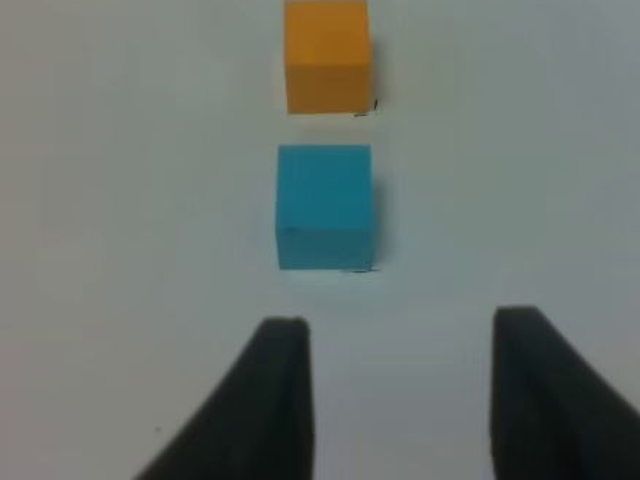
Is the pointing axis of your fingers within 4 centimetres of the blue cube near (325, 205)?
no

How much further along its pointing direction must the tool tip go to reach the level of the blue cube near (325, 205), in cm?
22.7 centimetres

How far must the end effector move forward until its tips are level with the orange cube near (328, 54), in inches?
11.6 inches

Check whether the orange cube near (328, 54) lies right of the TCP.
no

